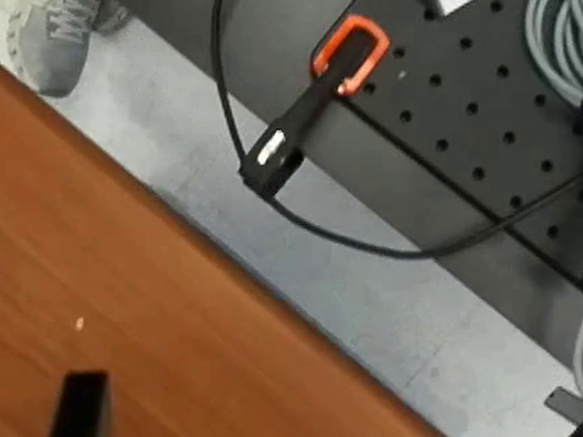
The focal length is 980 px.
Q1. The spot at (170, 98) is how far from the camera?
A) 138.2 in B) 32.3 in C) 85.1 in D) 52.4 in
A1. D

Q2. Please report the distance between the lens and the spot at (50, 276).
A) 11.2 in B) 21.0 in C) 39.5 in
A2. B

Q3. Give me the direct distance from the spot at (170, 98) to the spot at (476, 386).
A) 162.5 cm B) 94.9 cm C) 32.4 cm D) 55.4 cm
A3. D

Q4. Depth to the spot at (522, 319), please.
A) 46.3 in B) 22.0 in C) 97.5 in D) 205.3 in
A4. B

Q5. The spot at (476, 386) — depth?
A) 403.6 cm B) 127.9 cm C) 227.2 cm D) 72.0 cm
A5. B

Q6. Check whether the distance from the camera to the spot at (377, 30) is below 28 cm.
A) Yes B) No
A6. B

